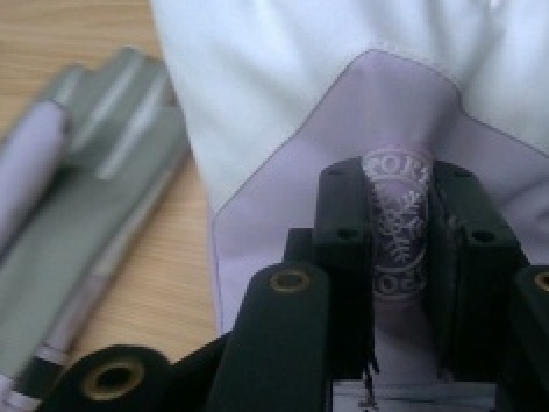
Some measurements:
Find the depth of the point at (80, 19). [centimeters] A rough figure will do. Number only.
39
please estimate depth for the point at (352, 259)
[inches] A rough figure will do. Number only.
3
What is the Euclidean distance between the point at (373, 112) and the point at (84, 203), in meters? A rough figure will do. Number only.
0.21
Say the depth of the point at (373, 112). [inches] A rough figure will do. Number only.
4
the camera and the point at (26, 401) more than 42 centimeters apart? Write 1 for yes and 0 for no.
0
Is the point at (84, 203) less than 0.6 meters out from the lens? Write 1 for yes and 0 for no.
1
